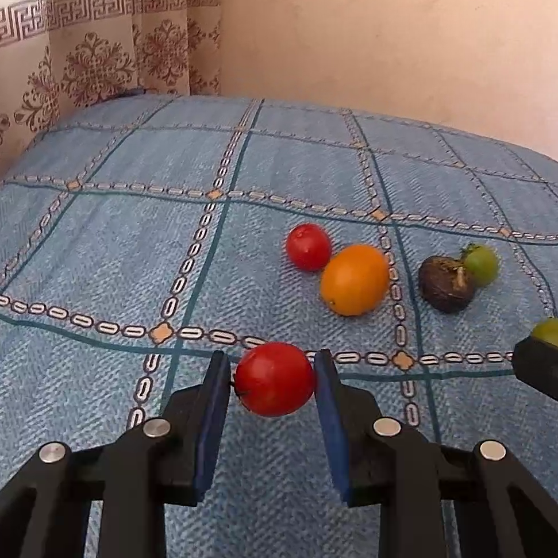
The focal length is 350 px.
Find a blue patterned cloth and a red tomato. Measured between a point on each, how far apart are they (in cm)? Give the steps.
Blue patterned cloth: pixel (126, 252), depth ≈ 20.8 cm
Red tomato: pixel (273, 379), depth ≈ 11.1 cm
Gap across the image ≈ 10.2 cm
Depth gap = 20.8 − 11.1 = 9.7 cm
Total distance = √(gap across the image² + depth gap²) = √(10.2² + 9.7²) = 14.1 cm
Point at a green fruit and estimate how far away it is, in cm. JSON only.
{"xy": [477, 257], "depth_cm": 20.5}
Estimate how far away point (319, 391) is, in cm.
10.7
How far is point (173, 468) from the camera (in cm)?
6.8
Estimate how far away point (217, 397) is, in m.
0.096
